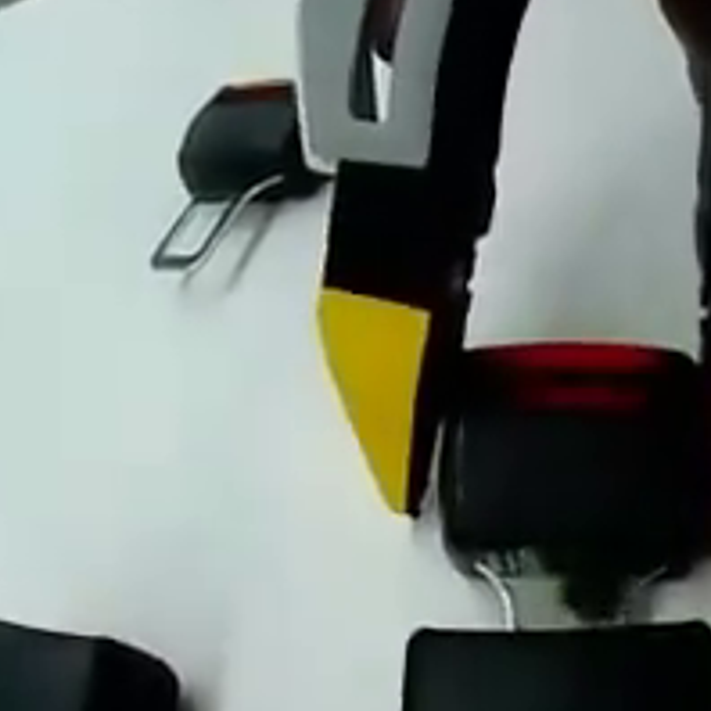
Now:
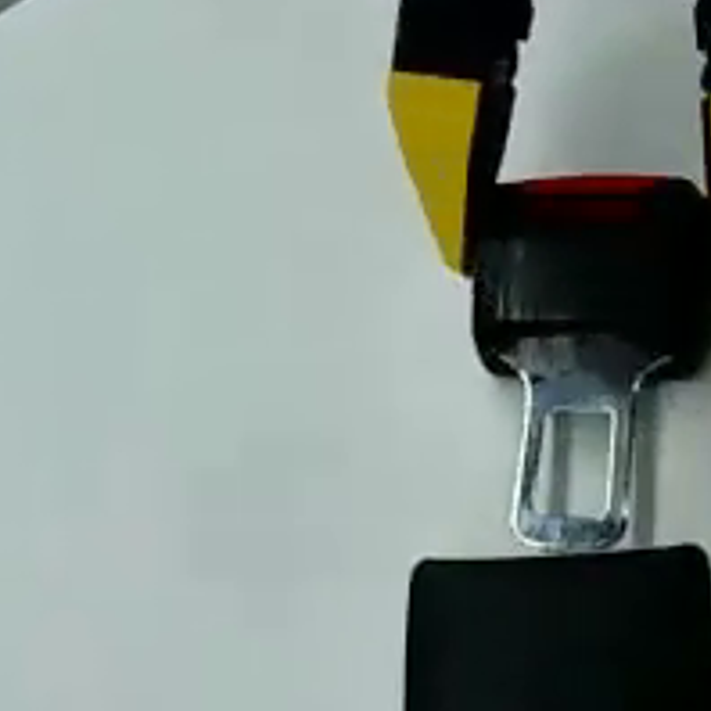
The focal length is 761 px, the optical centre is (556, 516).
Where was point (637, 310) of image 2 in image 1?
moved
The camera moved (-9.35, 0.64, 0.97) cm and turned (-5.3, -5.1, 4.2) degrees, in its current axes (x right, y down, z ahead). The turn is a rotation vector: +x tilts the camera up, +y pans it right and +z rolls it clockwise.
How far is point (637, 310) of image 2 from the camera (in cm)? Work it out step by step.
Same point in image 1: it moved, so can't triangulate
Estimated depth ≈ 14.8 cm
